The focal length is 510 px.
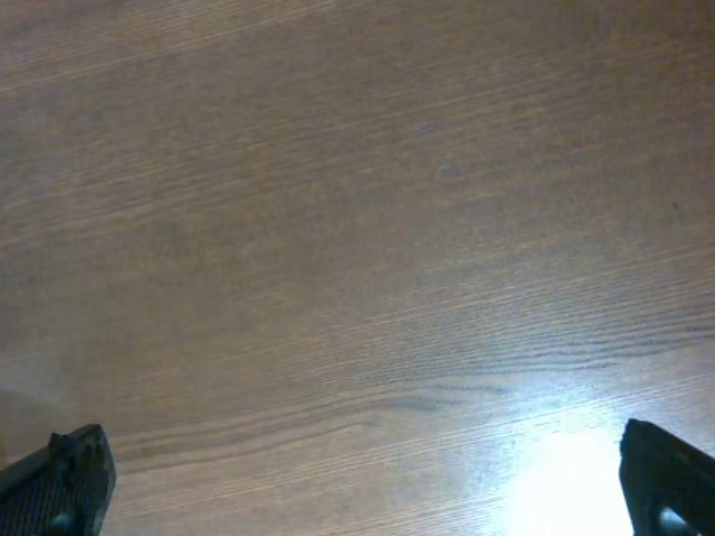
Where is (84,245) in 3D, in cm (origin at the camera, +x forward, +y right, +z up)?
(33.6, -18.3, 1.5)

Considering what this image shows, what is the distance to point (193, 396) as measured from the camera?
0.343 metres

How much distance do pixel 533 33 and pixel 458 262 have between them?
0.158 metres

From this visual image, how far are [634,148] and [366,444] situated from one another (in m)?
0.268

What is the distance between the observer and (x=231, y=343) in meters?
0.341

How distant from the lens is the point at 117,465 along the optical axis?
346 mm

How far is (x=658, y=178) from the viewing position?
336 mm

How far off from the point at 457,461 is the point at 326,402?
0.325 ft

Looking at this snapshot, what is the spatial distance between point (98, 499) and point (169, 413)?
0.887 feet

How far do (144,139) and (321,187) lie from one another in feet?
0.400

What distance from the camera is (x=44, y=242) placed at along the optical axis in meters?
0.336

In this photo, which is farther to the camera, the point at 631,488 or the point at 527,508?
the point at 527,508

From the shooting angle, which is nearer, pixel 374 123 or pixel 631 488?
pixel 631 488

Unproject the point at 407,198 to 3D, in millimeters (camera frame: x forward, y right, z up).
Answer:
(336, 33, 46)

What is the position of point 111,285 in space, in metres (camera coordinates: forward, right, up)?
(0.338, -0.166, -0.012)

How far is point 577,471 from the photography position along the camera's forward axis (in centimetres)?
34.8

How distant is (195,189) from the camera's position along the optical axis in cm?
33.4

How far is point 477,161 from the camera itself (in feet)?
1.098

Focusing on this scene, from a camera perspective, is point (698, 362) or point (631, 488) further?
point (698, 362)

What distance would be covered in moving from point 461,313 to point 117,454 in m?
0.255

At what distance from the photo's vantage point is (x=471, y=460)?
34.7 cm
